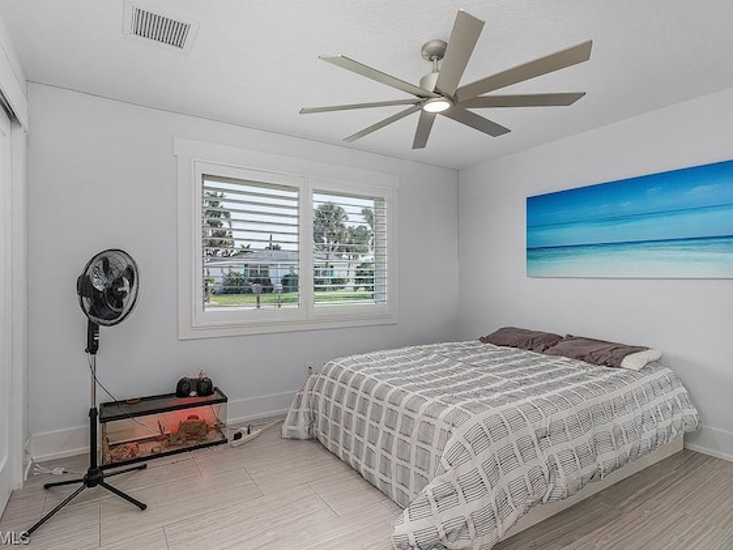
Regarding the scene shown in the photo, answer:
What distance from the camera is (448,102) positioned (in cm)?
207

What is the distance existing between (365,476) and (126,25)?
110 inches

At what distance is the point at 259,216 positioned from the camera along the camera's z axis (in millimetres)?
3553

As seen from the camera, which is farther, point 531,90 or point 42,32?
point 531,90

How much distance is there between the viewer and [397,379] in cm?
261

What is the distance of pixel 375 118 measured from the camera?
131 inches

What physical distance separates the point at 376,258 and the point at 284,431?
197cm

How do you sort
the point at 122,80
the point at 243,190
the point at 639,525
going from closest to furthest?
the point at 639,525 → the point at 122,80 → the point at 243,190

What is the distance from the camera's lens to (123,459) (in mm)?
2672

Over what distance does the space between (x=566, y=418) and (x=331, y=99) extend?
2.53 metres

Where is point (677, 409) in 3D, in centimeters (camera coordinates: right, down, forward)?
(210, 91, 281)

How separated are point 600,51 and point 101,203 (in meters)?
3.38

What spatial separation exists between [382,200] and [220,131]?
1725 mm

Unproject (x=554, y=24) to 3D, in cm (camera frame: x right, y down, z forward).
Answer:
(96, -128, 211)

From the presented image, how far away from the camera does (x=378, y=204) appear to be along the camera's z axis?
170 inches

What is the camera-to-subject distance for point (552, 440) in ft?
6.80

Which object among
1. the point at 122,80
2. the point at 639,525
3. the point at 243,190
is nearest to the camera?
the point at 639,525

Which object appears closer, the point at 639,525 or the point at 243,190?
the point at 639,525

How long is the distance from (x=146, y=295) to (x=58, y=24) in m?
1.76

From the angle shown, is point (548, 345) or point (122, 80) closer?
point (122, 80)

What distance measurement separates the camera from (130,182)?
118 inches

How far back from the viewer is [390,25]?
210cm

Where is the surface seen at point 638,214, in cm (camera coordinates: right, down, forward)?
(215, -48, 329)
